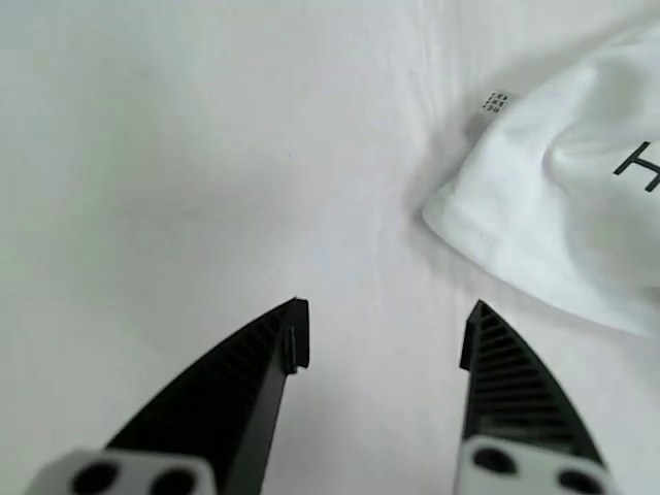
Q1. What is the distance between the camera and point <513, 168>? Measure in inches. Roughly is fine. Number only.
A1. 8

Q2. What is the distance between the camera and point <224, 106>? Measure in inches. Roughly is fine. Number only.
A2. 9

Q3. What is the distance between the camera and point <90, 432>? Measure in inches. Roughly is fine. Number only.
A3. 11

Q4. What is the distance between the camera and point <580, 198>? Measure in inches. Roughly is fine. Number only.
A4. 8

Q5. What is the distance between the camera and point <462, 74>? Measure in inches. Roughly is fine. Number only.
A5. 8

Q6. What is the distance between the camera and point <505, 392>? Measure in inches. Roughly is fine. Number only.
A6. 4

